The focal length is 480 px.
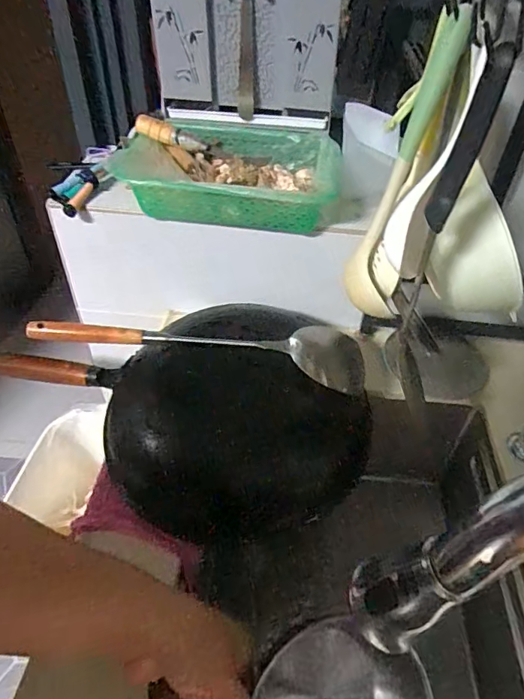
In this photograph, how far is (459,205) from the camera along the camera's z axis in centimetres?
37.4

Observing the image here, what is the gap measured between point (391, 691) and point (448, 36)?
51.9 cm

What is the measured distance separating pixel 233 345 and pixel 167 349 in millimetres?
73

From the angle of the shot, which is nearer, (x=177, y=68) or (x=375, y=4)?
(x=375, y=4)

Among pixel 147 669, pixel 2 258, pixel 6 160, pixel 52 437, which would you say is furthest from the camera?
pixel 2 258

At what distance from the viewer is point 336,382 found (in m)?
0.53

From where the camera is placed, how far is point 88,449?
723mm

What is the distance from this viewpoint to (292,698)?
470 mm

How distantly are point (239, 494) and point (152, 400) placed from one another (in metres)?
0.14

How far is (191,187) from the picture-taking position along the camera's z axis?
1.652 ft

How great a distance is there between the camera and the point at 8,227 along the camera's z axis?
90.1 cm

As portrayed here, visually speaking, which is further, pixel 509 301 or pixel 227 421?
pixel 227 421

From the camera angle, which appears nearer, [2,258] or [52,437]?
[52,437]

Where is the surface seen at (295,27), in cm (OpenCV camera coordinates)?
(3.6, -35.9, 49.1)

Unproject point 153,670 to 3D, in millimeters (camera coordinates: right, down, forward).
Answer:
(-73, 217, 377)

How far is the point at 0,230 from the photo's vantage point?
90.6cm

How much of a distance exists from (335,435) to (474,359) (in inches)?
9.14

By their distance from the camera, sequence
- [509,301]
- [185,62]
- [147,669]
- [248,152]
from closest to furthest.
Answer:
[147,669] → [509,301] → [185,62] → [248,152]

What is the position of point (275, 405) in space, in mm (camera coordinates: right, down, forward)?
(16, 59, 537)

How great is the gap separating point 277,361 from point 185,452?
0.14 meters

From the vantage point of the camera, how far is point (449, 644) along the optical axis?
63.8 centimetres

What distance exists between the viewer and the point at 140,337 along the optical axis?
535 millimetres

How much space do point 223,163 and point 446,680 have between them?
26.84 inches
